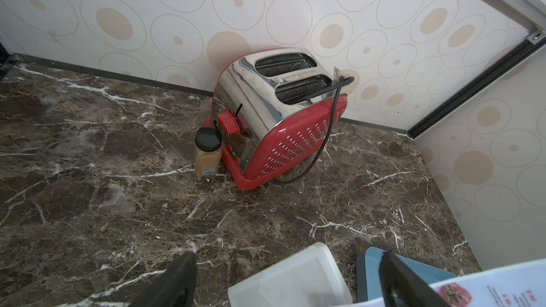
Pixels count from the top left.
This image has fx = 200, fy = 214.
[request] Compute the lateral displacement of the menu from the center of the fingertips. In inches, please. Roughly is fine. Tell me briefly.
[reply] About 6 inches to the right.
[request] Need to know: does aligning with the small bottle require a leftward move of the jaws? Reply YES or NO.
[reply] YES
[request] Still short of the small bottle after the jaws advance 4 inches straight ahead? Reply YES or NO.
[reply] YES
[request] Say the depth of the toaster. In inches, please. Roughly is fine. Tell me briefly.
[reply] About 13 inches.
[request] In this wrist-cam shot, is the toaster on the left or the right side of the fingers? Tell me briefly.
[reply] Left, judging by the image.
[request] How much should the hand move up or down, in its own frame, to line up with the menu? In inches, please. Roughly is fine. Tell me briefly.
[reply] Estimate: 2 inches down.
